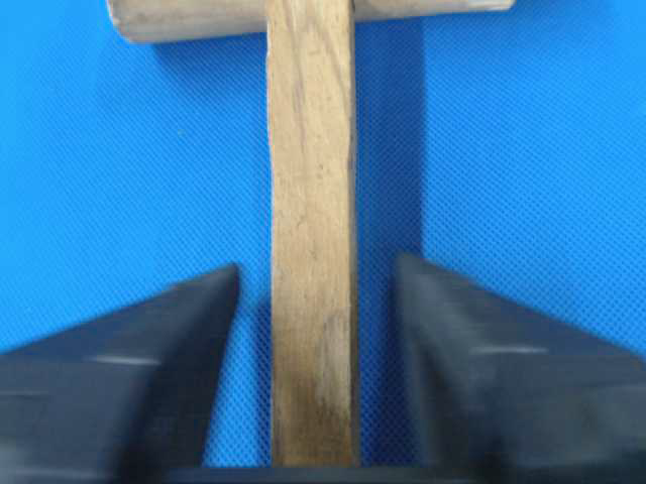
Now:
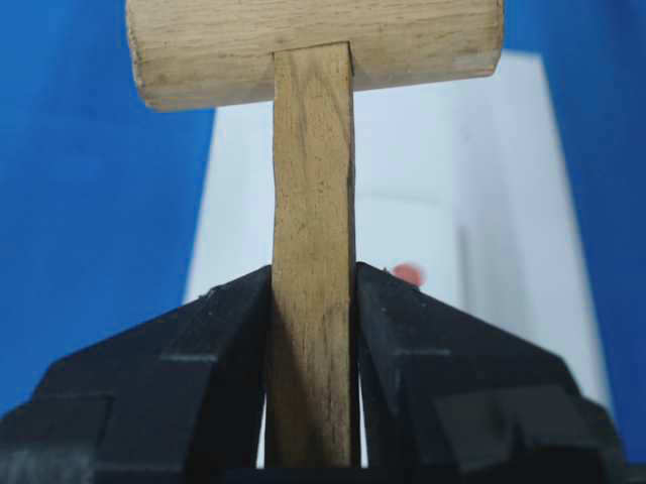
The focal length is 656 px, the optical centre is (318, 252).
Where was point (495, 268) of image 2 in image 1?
out of view
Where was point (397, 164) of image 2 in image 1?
out of view
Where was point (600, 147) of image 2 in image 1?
out of view
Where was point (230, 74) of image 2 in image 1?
moved
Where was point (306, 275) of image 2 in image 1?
moved
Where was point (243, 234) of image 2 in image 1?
out of view
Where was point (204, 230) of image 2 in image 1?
out of view
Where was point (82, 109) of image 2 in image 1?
out of view
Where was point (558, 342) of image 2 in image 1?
out of view
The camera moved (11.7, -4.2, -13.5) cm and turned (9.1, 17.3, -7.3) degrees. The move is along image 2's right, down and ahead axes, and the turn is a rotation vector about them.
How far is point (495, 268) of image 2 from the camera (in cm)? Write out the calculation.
Match in image 1: out of view, so can't triangulate
Depth ≈ 38.9 cm
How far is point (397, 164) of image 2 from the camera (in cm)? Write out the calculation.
Match in image 1: out of view, so can't triangulate
Depth ≈ 41.7 cm
